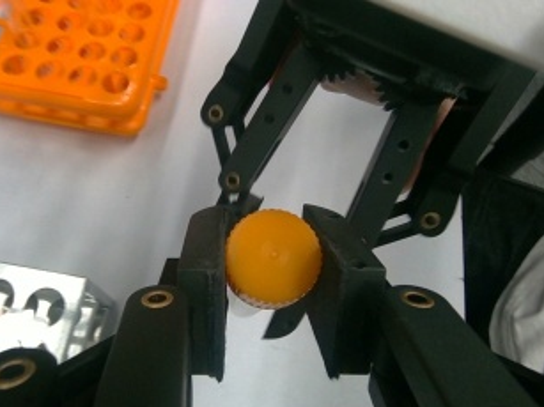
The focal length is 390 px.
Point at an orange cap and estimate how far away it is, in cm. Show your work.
Pixel: (273, 253)
Edge pixels: (273, 211), (273, 308)
Apparent size = 308 - 211 = 97 px
True size ≈ 2.2 cm
Depth = focal length * true size / apparent size = 390 * 2.2 / 97 = 8.8 cm
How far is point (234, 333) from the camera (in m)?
0.255
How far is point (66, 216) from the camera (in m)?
0.271
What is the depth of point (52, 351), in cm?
17.2
